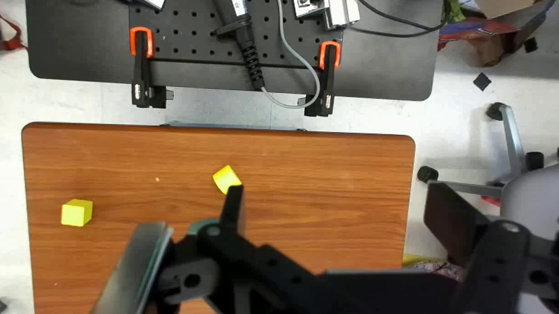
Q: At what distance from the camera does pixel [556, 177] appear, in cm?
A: around 90.6cm
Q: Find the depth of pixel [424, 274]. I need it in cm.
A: around 9.6cm
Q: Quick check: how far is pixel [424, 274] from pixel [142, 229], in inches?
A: around 3.6in
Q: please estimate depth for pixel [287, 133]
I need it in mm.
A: around 521mm
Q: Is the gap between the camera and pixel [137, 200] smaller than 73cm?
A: yes
